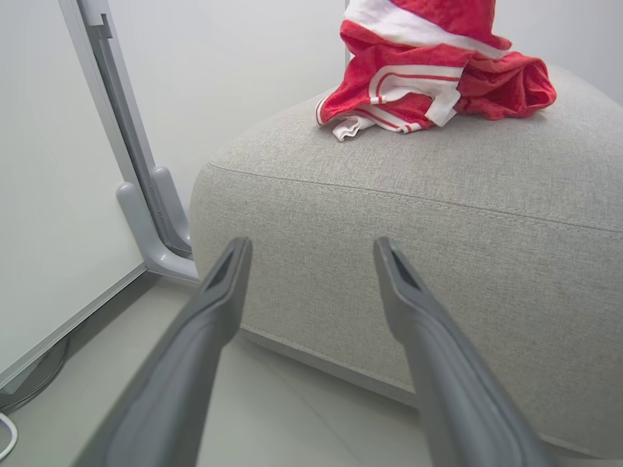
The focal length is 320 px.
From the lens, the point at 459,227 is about 250 millimeters away.
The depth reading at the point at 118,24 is 500 millimeters.
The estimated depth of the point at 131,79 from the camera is 543 millimeters.
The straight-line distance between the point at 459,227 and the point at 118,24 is 602 millimeters.
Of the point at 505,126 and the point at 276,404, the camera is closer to the point at 505,126.
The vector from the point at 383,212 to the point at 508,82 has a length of 207 millimeters.
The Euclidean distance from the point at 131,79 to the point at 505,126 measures 584 millimeters.
